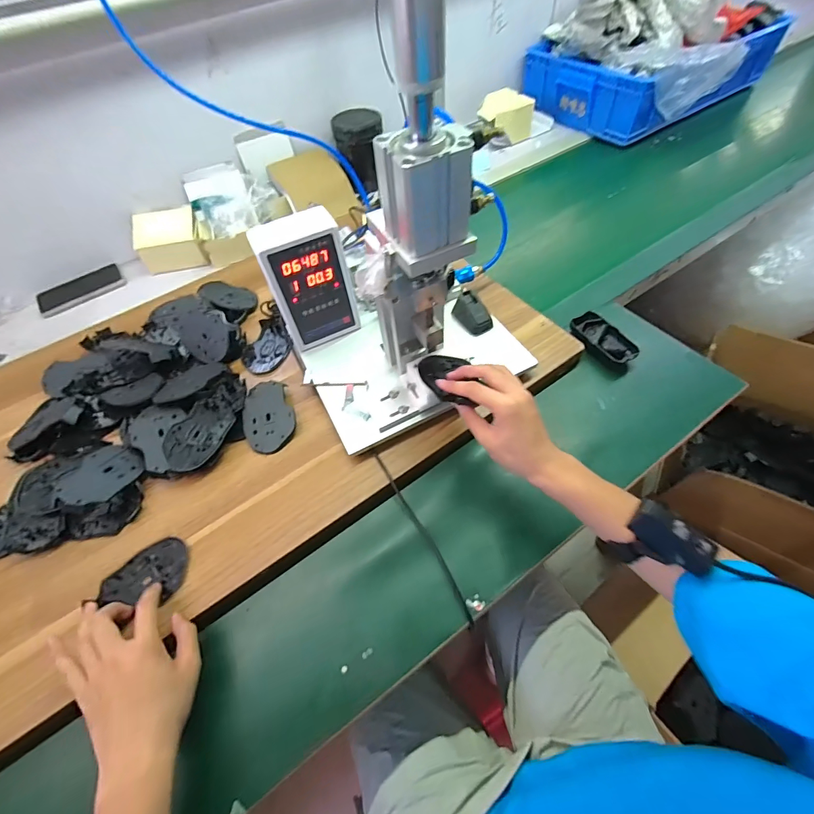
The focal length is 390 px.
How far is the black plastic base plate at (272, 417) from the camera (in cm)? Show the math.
Opposite edges: (269, 381), (269, 455)
Actual span ≈ 10.7 cm
Span in pixels = 455 − 381 = 74 px
Depth = focal length × actual span ÷ span in pixels = 390 × 10.7 ÷ 74 = 56.4 cm
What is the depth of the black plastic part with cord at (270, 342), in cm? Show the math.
Opposite edges: (278, 307), (251, 374)
Actual span ≈ 12.3 cm
Span in pixels = √((278 − 251)² + (374 − 307)²) = 72 px
Depth = focal length × actual span ÷ span in pixels = 390 × 12.3 ÷ 72 = 66.6 cm
